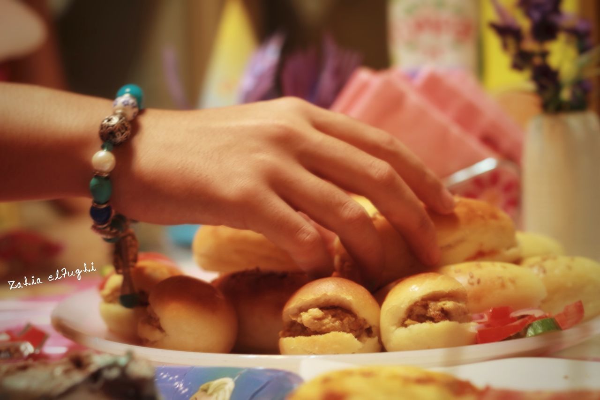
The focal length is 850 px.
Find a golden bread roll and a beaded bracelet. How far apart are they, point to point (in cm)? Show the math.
Golden bread roll: pixel (451, 233), depth ≈ 37.4 cm
Beaded bracelet: pixel (104, 190), depth ≈ 34.9 cm
Difference in the image plane ≈ 14.8 cm
Depth difference = 37.4 - 34.9 = 2.5 cm
Straight-line distance = sqrt(difference in the image plane^2 + depth difference^2) = sqrt(14.8^2 + 2.5^2) = 15.0 cm
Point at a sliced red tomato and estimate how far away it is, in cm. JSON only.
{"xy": [503, 330], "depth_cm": 32.2}
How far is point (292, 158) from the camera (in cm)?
34.8
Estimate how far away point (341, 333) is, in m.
0.320
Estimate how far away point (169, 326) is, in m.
0.340
